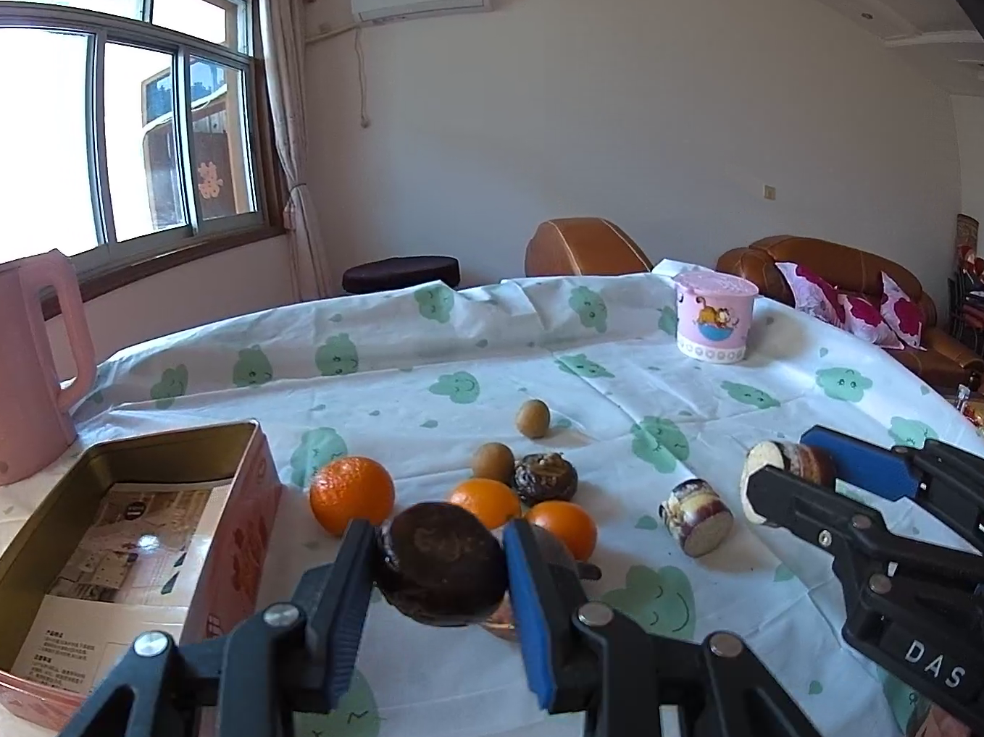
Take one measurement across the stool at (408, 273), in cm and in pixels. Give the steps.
True size ≈ 56.8 cm
Edge pixels: (343, 277), (459, 270)
Apparent size = √((459 - 343)² + (277 - 270)²) = 116 px
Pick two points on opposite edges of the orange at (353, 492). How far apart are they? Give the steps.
True size ≈ 4.6 cm
Edge pixels: (310, 505), (393, 481)
Apparent size = √((393 - 310)² + (505 - 481)²) = 86 px
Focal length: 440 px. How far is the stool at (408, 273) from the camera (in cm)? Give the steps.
Distance = focal length × true size / apparent size = 440 × 56.8 / 116 = 215.4 cm
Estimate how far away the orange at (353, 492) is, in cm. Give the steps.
Distance = focal length × true size / apparent size = 440 × 4.6 / 86 = 23.5 cm
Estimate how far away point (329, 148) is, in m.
2.194
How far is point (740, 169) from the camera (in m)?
1.917
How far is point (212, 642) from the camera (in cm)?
7.0
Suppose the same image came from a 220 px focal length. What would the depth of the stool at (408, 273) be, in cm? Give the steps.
Distance = focal length × true size / apparent size = 220 × 56.8 / 116 = 107.7 cm
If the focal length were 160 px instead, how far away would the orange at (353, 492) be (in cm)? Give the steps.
Distance = focal length × true size / apparent size = 160 × 4.6 / 86 = 8.6 cm
